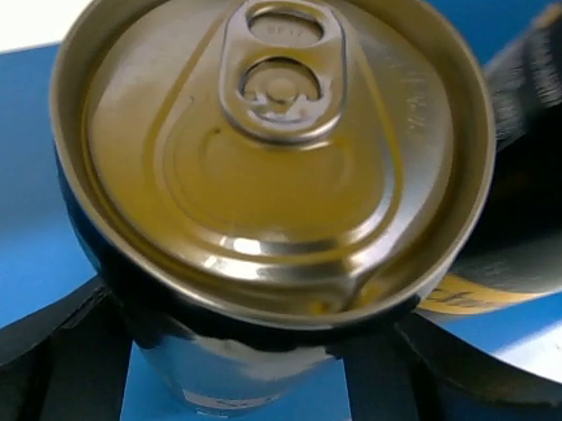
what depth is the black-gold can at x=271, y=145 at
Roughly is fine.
Maybe 0.08 m.
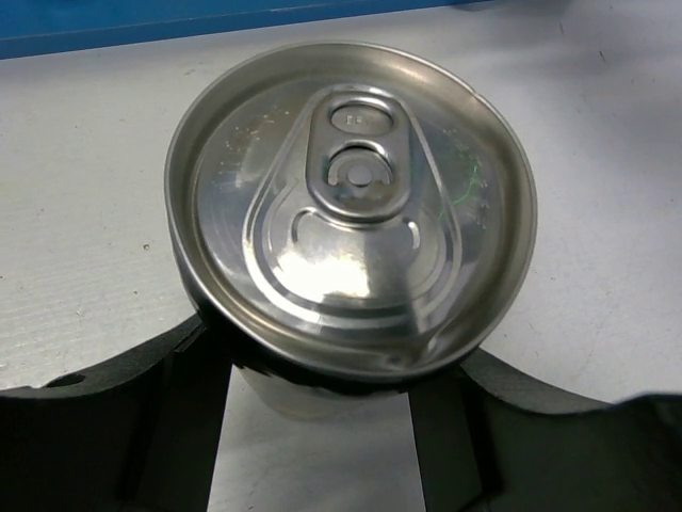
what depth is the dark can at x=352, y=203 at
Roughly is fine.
Maybe 0.08 m.
